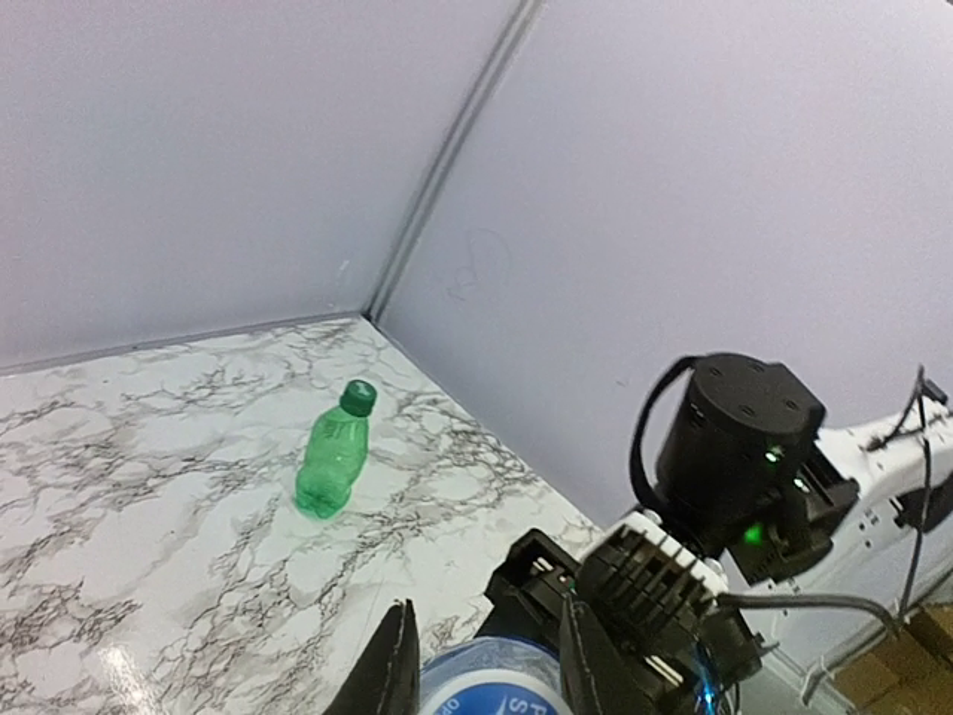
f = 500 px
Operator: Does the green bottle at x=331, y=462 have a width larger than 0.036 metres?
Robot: Yes
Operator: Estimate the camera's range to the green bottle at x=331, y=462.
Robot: 0.451 metres
